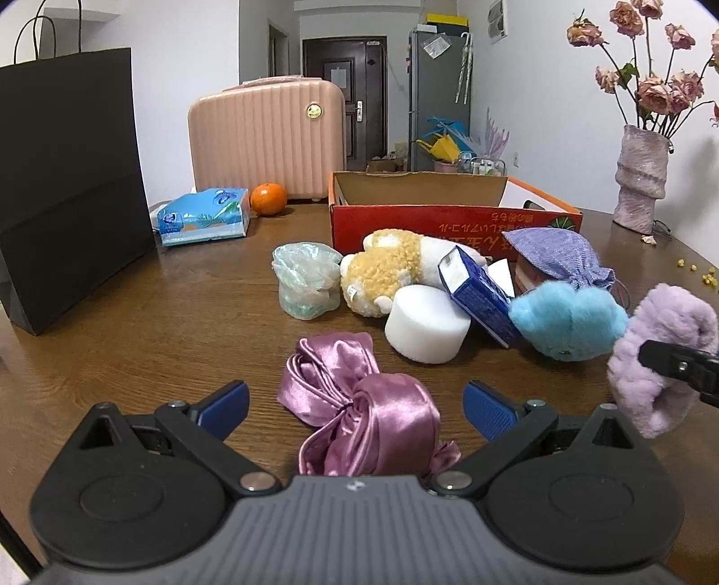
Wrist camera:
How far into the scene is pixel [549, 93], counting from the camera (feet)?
4.0 ft
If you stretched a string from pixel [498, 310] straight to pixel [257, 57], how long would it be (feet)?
11.1 ft
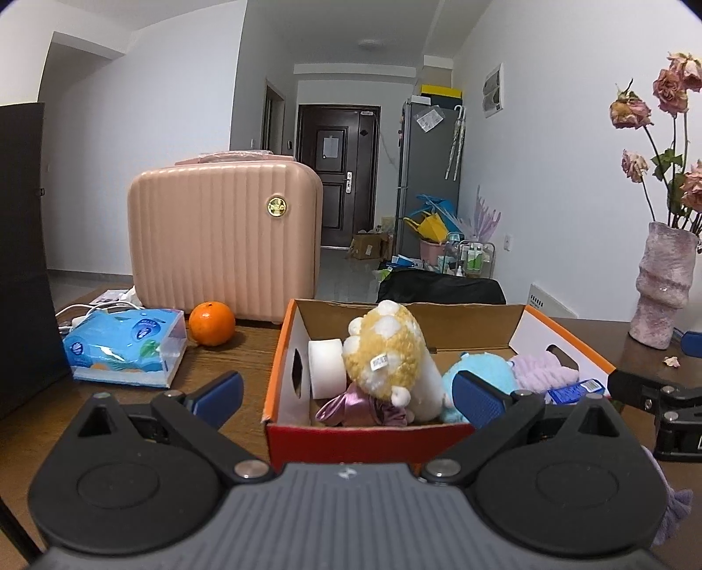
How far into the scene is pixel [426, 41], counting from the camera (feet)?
8.7 ft
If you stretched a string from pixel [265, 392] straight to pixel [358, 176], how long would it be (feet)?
15.0 ft
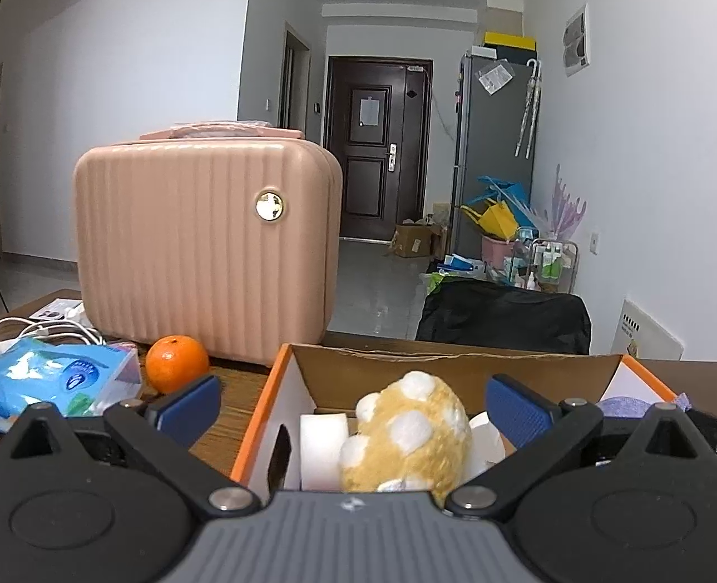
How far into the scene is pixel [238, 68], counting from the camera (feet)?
7.6 ft
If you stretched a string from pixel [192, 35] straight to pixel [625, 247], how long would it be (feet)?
9.2 ft
